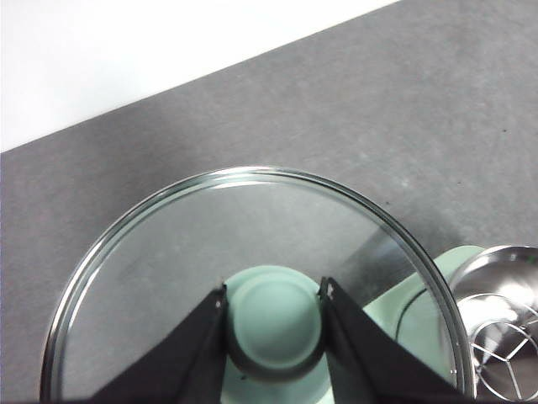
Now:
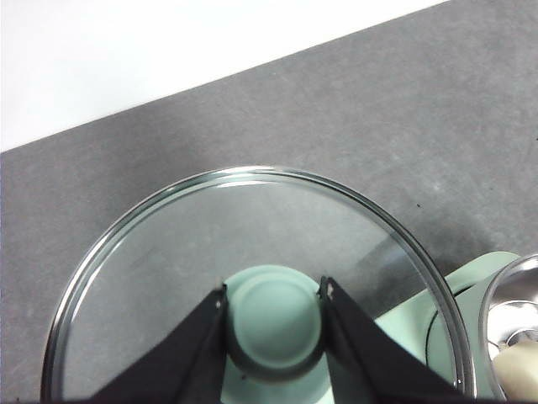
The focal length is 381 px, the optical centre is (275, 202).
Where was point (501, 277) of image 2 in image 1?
[464, 270]
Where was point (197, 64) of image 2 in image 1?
[158, 69]
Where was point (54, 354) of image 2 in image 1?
moved
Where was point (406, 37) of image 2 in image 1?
[371, 34]
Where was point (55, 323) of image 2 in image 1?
moved
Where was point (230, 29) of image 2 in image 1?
[189, 32]
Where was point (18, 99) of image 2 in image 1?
out of view
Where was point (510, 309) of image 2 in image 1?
[477, 302]
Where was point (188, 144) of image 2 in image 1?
[152, 151]
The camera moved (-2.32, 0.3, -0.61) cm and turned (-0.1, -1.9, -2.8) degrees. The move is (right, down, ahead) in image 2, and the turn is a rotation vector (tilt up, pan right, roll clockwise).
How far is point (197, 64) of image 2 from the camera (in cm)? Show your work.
Same point in image 1: (158, 69)
Lens distortion: small
With the camera's turn undone = (158, 69) rotated by (0.1, 1.9, 2.8) degrees = (178, 64)
Shift in x = 178 - 197 = -19 px
Pixels from centre = 178 - 275 = -97 px
Depth = (focal length × move right - pixels from centre × move ahead) / shift = (381 × (-2.32) - (-97) × (-0.61)) / (-19) = (-883.92 - 59.17) / (-19) = -943.09 / (-19) = 49.6 cm
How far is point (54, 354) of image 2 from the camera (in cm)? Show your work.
Same point in image 1: it moved, so can't triangulate
Estimated depth ≈ 13.7 cm
